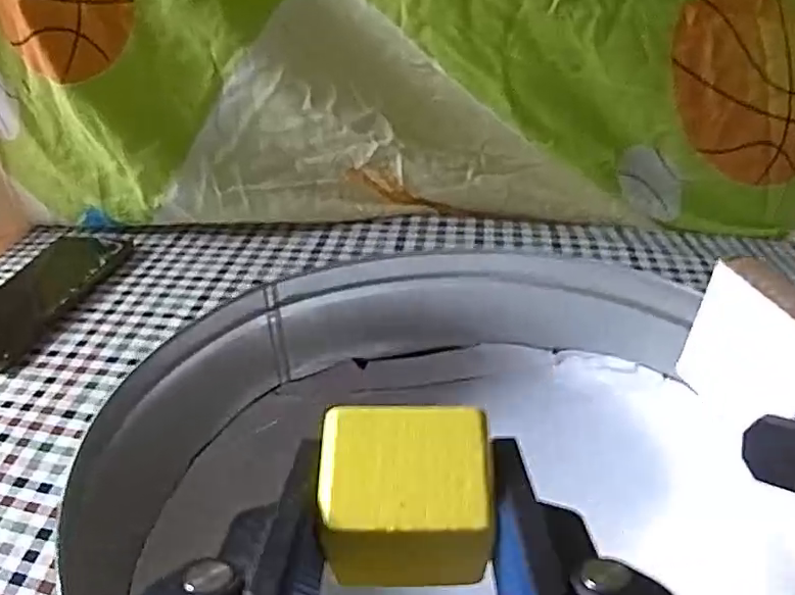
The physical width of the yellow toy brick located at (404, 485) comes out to 28 mm.
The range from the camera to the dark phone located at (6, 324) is 332 mm.
